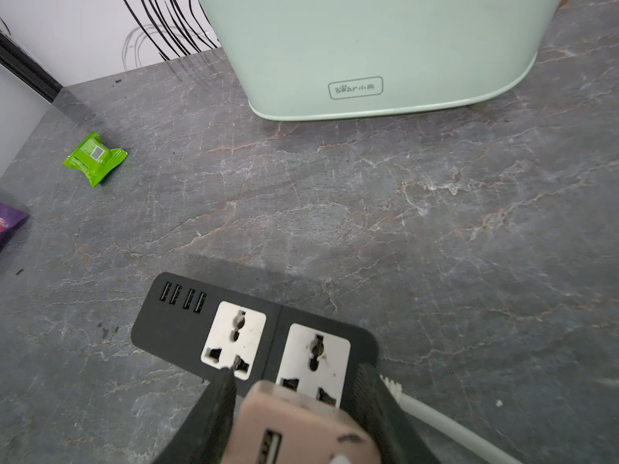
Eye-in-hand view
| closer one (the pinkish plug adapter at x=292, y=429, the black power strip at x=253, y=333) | The pinkish plug adapter |
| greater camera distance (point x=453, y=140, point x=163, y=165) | Point x=163, y=165 |
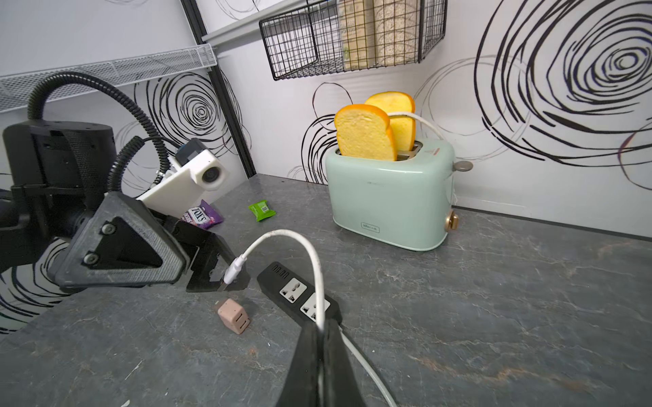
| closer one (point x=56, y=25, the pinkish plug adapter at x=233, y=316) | The pinkish plug adapter at x=233, y=316 |
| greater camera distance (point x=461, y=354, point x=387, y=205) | Point x=387, y=205 |
